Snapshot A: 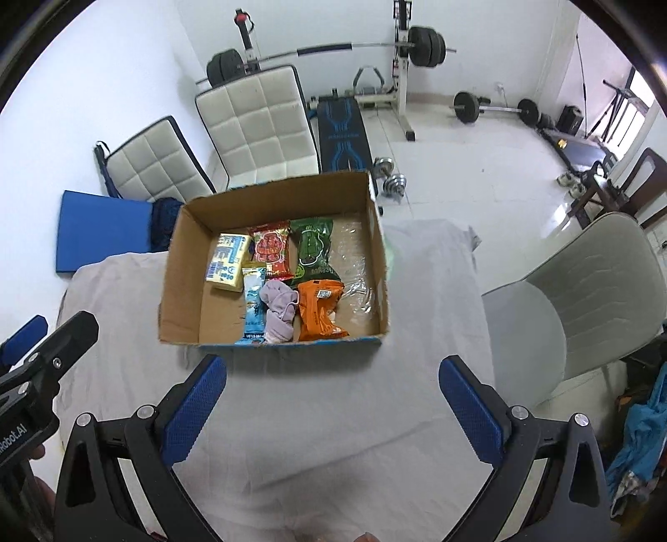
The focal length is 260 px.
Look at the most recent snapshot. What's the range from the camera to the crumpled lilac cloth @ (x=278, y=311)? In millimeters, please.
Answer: About 374 millimeters
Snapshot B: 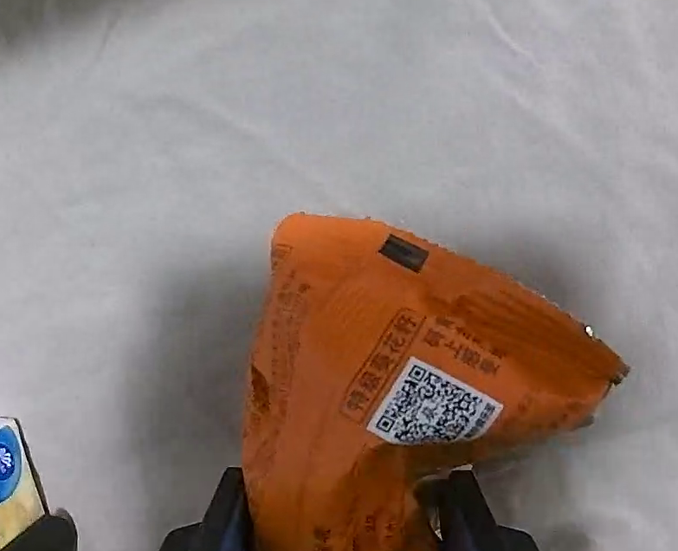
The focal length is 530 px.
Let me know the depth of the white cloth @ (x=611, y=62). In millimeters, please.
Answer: About 93 millimeters
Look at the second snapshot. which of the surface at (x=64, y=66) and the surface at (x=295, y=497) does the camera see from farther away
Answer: The surface at (x=64, y=66)
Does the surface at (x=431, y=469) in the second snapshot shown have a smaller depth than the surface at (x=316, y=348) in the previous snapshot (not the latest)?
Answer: Yes
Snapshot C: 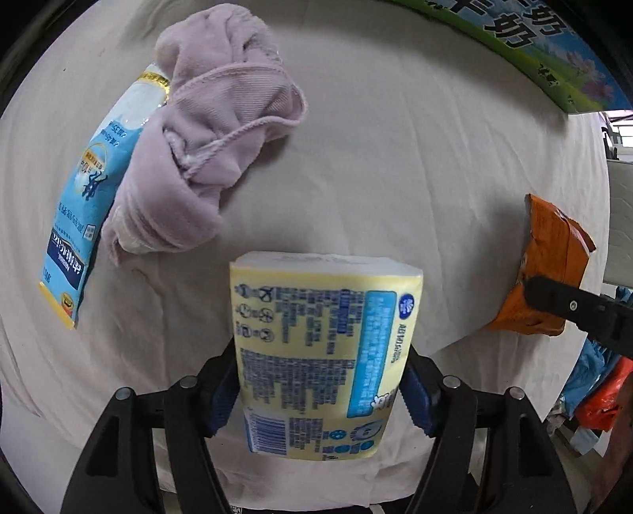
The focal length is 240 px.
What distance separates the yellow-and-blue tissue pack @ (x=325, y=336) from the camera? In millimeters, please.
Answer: About 75 millimeters
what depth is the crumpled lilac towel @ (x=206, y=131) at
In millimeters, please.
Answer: About 77 millimeters
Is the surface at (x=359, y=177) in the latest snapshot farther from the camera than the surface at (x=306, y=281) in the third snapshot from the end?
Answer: No
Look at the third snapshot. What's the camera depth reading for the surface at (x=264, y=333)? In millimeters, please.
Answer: About 75 millimeters
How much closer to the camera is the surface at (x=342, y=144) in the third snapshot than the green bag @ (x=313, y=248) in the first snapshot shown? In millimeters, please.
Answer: 311 millimeters
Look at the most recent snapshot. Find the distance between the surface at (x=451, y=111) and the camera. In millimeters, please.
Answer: About 85 millimeters
